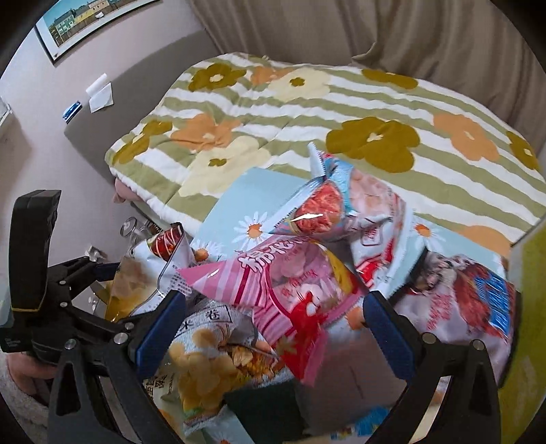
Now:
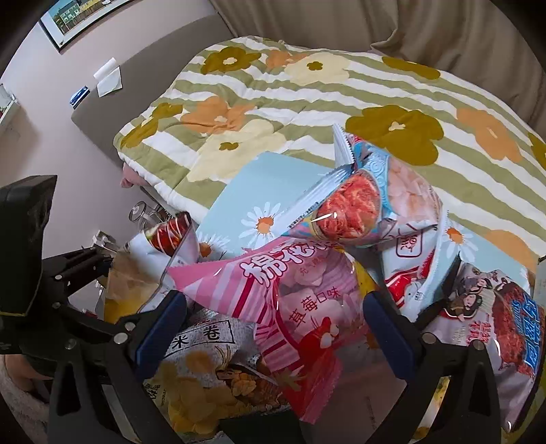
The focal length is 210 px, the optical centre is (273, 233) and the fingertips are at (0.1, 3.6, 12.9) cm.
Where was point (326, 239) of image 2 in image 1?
[303, 234]
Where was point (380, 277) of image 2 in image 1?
[353, 267]
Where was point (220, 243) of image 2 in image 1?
[216, 248]
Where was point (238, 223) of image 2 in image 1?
[231, 230]
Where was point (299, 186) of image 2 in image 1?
[282, 196]
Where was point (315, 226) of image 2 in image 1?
[293, 224]
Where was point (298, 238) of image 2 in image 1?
[280, 236]
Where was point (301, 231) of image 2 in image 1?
[283, 228]
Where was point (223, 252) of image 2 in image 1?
[219, 255]
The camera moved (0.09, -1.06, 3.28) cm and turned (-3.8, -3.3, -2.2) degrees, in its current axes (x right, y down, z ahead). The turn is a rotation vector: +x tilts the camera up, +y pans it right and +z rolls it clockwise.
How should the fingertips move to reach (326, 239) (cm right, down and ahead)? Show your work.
Same point in image 1: (303, 234)
Lens distortion: small
Without the rotation = (303, 234) rotated by (3.8, 3.3, 2.2) degrees = (316, 221)
Disparity in y = 221 - 239 = -18 px
Pixels from centre = 221 - 233 = -12 px
Depth = (focal length * move down - pixels from centre * move ahead) / disparity = (210 * (-1.06) - (-12) * 3.28) / (-18) = (-222.6 - (-39.36)) / (-18) = -183.24 / (-18) = 10.2 cm
Right of the camera = (x - centre x) * depth / focal length = (326 - 273) * 10.2 / 210 = 2.6 cm
Down from the camera = (y - centre y) * depth / focal length = (239 - 233) * 10.2 / 210 = 0.3 cm
From the fingertips = (right, down, depth) - fingertips = (2.6, 0.3, 10.2) - (0.1, 3.6, 12.9) = (2.5, -3.3, -2.7) cm
Between the fingers? no
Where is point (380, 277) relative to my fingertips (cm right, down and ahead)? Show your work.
Same point in image 1: (353, 267)
Lens distortion: too large to triangulate
Depth by eye ≈ 14.0 cm
Right of the camera ≈ 8.0 cm
Down from the camera ≈ 3.3 cm
From the fingertips = (right, down, depth) - fingertips = (8.0, 3.3, 14.0) - (0.1, 3.6, 12.9) = (7.9, -0.3, 1.1) cm
Between the fingers? no
